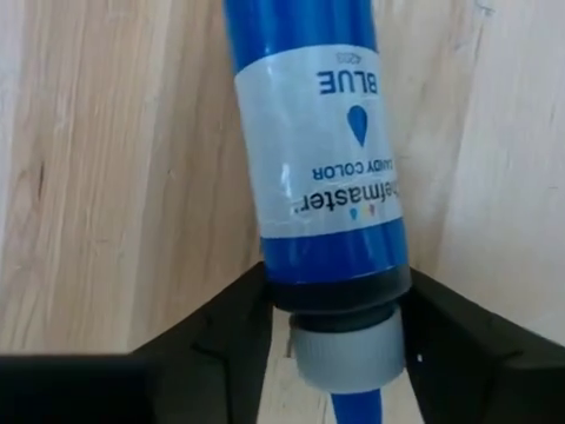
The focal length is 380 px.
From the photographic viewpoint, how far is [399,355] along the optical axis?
0.279 ft

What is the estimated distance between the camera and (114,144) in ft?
0.383

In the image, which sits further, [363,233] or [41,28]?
[41,28]

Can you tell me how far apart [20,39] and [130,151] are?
0.048 meters

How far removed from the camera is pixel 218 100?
0.367 feet

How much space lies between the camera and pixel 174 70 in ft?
0.371

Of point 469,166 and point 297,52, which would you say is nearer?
point 297,52

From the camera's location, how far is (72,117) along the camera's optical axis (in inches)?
4.64

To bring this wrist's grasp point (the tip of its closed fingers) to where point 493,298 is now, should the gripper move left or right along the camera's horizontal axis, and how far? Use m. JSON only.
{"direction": "right", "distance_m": 0.045}

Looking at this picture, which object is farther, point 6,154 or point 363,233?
point 6,154

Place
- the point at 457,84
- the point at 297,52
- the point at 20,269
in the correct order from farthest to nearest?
the point at 20,269, the point at 457,84, the point at 297,52

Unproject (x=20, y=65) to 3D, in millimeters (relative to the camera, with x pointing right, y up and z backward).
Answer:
(-79, 44, -119)

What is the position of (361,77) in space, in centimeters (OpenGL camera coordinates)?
(1.7, 2.8, -7.9)

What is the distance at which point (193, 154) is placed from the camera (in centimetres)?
11.4

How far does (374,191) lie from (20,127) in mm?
110

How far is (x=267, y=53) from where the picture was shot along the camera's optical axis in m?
0.078

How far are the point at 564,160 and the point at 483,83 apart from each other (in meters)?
0.031

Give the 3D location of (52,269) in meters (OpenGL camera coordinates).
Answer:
(-0.072, -0.018, -0.122)

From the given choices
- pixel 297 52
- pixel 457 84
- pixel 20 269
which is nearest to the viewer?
pixel 297 52

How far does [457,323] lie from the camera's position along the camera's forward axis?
0.226 feet

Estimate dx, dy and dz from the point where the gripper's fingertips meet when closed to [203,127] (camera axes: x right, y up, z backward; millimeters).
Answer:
(-38, 44, -4)

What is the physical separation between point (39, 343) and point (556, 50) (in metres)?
0.175

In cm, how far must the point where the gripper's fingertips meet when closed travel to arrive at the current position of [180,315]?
4.8

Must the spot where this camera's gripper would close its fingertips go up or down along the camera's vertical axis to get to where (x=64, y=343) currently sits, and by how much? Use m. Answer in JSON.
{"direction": "down", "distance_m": 0.022}

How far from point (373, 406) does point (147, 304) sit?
2.83 inches

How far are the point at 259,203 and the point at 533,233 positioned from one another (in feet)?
0.252

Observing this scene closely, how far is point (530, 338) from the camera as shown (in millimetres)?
63
